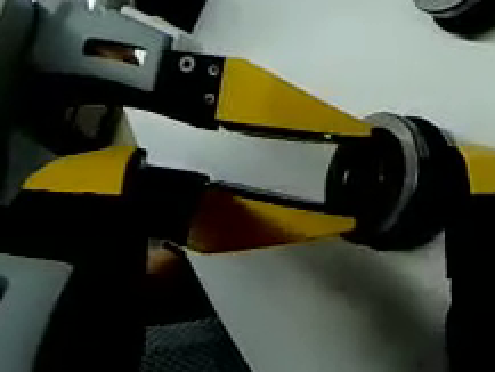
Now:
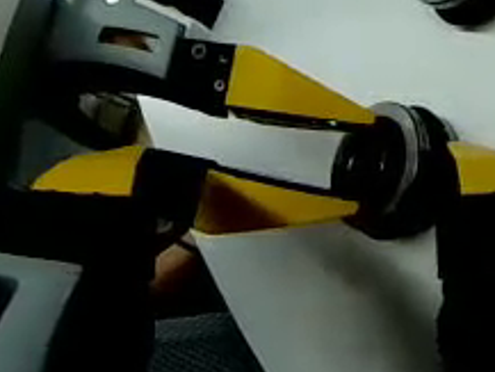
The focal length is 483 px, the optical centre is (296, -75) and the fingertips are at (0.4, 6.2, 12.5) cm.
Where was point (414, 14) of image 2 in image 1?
[412, 21]
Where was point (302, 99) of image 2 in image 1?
[295, 112]
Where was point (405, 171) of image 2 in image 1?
[405, 185]
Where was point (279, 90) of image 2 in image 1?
[271, 103]
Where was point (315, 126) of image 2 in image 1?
[309, 139]
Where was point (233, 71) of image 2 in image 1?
[223, 85]
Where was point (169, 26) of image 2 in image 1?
[156, 38]
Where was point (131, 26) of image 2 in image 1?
[116, 38]
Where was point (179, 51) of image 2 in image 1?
[166, 64]
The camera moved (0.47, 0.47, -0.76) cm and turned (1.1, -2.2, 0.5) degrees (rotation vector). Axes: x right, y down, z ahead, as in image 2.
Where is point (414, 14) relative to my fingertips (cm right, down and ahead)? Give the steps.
In image 1: (412, 21)
Lens distortion: small
With the camera's turn undone = (412, 21) rotated by (-1.1, 2.2, -0.5) degrees = (433, 31)
Shift in x = 433 - 414 = 19 px
Pixels from centre = 433 - 296 = 137 px
Depth = (focal length * move right - pixels from centre * move ahead) / shift = (483 * 0.47 - 137 * (-0.76)) / 19 = (227.01 - (-104.12)) / 19 = 331.13 / 19 = 17.4 cm
Right of the camera ≈ 4.4 cm
Down from the camera ≈ 3.3 cm
From the fingertips = (right, down, depth) - fingertips = (4.4, 3.3, 17.4) - (0.4, 6.2, 12.5) = (4.0, -2.9, 4.9) cm
If I closed now, would that point be between the fingertips? no
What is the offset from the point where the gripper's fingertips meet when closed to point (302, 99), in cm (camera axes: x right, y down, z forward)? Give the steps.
In image 1: (295, 112)
Lens distortion: too large to triangulate
Estimated depth ≈ 13.7 cm
Right of the camera ≈ 0.2 cm
Down from the camera ≈ 5.2 cm
From the fingertips = (right, down, depth) - fingertips = (0.2, 5.2, 13.7) - (0.4, 6.2, 12.5) = (-0.2, -1.0, 1.2) cm
If I closed now, would that point be between the fingertips? maybe
